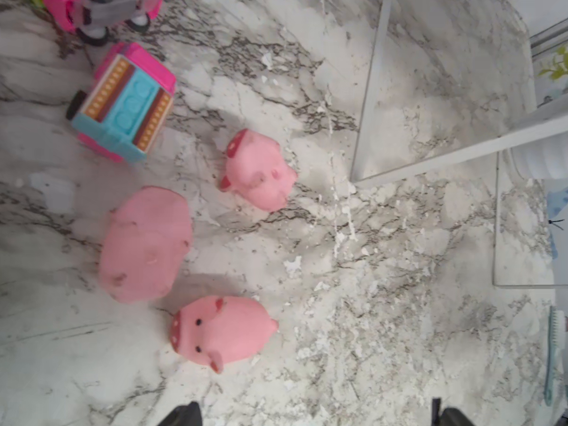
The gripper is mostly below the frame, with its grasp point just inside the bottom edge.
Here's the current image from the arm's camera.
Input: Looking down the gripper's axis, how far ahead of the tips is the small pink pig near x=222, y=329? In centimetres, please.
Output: ~4.9 cm
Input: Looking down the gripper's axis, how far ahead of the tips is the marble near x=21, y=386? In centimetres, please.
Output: ~2.1 cm
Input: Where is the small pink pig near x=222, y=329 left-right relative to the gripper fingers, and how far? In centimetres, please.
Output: 4.1 cm to the left
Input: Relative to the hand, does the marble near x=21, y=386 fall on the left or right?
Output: left
